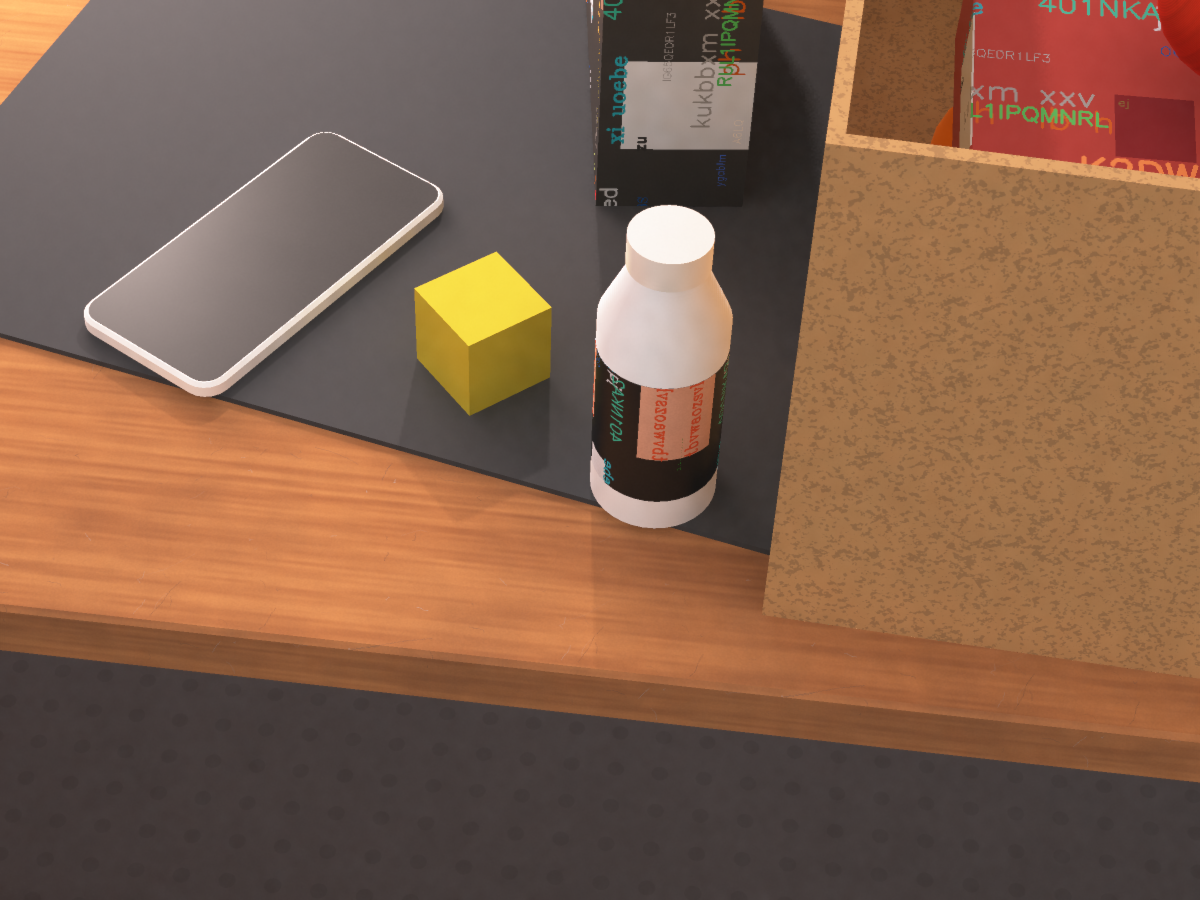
Prompt: What's the distance to the bottle from the camera position (centimetres)?
Response: The camera is 78.0cm from the bottle.

Prompt: Looking at the picture, what's the actual width of the bottle (centimetres)?
Response: Looks like 4.7cm.

Prompt: Can you tell how far the cube at x=483, y=332 is from the camera (centimetres)?
Response: 85.3cm, roughly.

Prompt: What's the straight distance from the phone at x=263, y=263 over to the bottle at x=660, y=373 (centimetres)?
Response: They're about 21.7cm apart.

